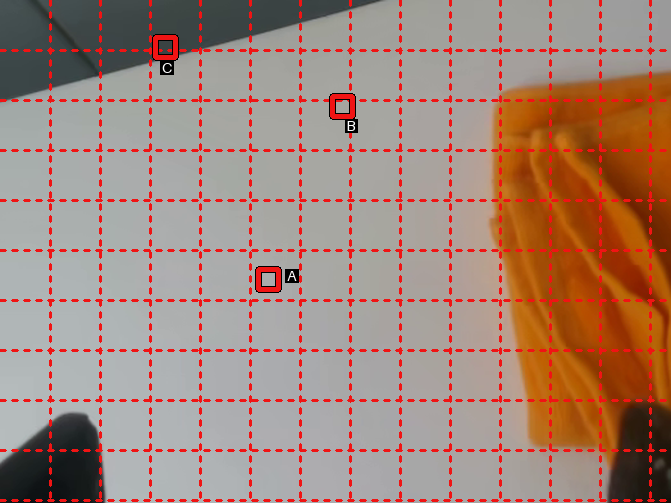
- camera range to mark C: 61.6 centimetres.
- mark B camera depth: 41.4 centimetres.
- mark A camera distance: 39.9 centimetres.
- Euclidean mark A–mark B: 10.1 centimetres.
